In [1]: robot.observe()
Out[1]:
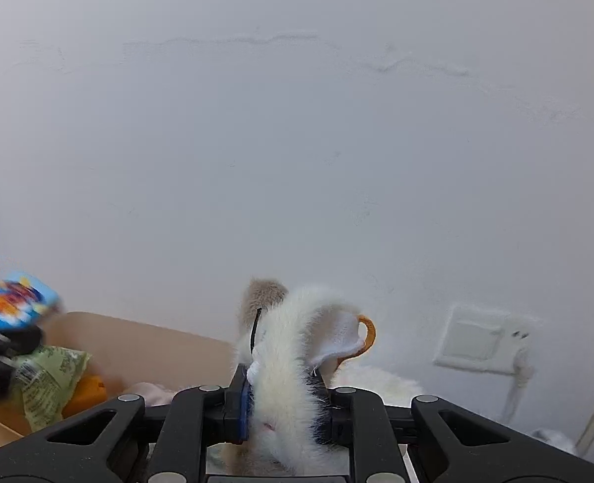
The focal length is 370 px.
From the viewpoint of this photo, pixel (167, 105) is 15.7 in away.
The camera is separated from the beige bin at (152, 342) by 14.6 in.
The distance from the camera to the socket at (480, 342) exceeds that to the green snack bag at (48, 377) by 7.6 in.
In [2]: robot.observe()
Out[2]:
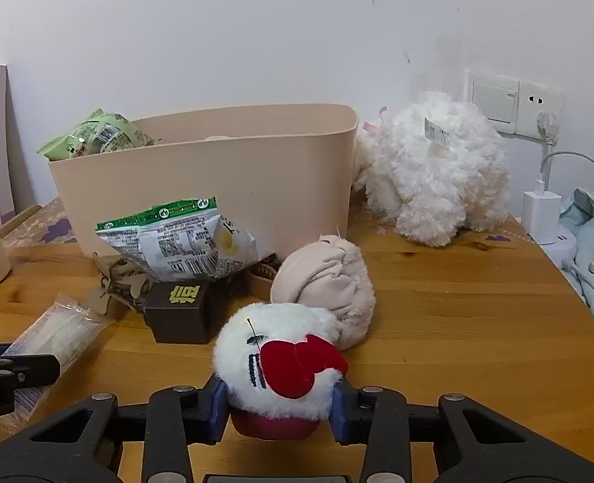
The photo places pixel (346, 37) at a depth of 17.9 in.
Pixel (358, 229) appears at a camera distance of 15.2 in.
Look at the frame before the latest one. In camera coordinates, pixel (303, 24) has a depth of 14.7 in.
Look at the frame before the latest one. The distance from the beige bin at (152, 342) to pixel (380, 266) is 10.9 in.
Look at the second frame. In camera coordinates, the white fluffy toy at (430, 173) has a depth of 12.4 in.
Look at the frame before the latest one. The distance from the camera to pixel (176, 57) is 15.2 in.
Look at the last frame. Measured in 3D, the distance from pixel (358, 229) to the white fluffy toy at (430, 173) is 4.0 in.
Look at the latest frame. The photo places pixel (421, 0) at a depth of 16.4 in.
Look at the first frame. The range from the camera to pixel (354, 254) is 16.9 in.
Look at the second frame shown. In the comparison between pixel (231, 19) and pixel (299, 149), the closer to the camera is pixel (299, 149).
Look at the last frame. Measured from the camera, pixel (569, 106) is 17.5 in away.
